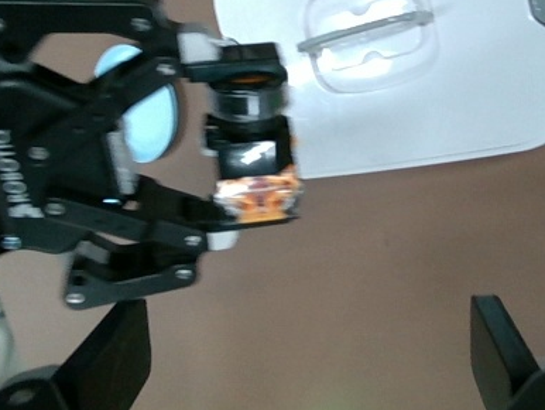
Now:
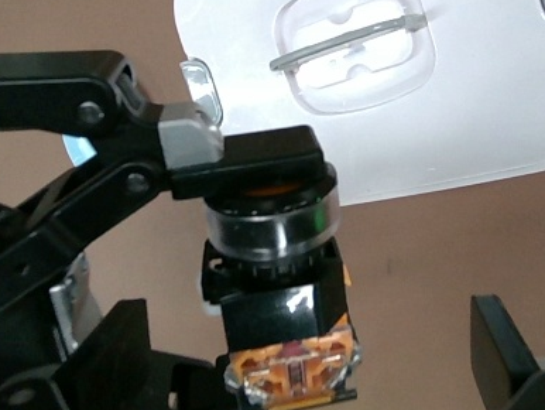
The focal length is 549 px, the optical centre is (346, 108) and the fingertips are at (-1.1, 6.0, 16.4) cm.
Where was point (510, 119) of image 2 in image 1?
[497, 105]
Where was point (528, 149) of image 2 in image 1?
[509, 132]
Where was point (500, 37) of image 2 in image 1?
[494, 34]
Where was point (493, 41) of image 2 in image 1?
[488, 38]
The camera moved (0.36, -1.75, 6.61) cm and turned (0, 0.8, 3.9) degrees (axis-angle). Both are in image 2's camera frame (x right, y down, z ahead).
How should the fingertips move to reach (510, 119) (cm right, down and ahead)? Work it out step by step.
Match in image 1: (497, 105)
Lens distortion: small
Without the rotation = (497, 105) rotated by (0, -0.8, -3.9) degrees = (488, 95)
Shift in y = 95 - 119 = -24 px
Pixels from centre = 95 - 108 = -13 px
Depth = (focal length * move down - pixels from centre * move ahead) / shift = (549 * (-1.75) - (-13) * 6.61) / (-24) = (-960.75 - (-85.93)) / (-24) = -874.82 / (-24) = 36.5 cm
Right of the camera = (x - centre x) * depth / focal length = (510 - 346) * 36.5 / 549 = 10.9 cm
Down from the camera = (y - centre y) * depth / focal length = (119 - 108) * 36.5 / 549 = 0.7 cm
Offset = (right, down, depth) - fingertips = (10.9, 0.7, 36.5) - (-1.1, 6.0, 16.4) = (12.0, -5.3, 20.1) cm
Between the fingers? no
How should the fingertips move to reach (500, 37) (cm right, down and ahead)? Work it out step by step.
Match in image 1: (494, 34)
Lens distortion: small
Without the rotation = (494, 34) rotated by (0, -0.8, -3.9) degrees = (480, 25)
Shift in x = 480 - 500 = -20 px
Pixels from centre = 480 - 346 = 134 px
Depth = (focal length * move right - pixels from centre * move ahead) / shift = (549 * 0.36 - 134 * 6.61) / (-20) = (197.64 - 885.74) / (-20) = -688.1 / (-20) = 34.4 cm
Right of the camera = (x - centre x) * depth / focal length = (500 - 346) * 34.4 / 549 = 9.6 cm
Down from the camera = (y - centre y) * depth / focal length = (37 - 108) * 34.4 / 549 = -4.4 cm
Offset = (right, down, depth) - fingertips = (9.6, -4.4, 34.4) - (-1.1, 6.0, 16.4) = (10.7, -10.4, 18.0) cm
Between the fingers? no
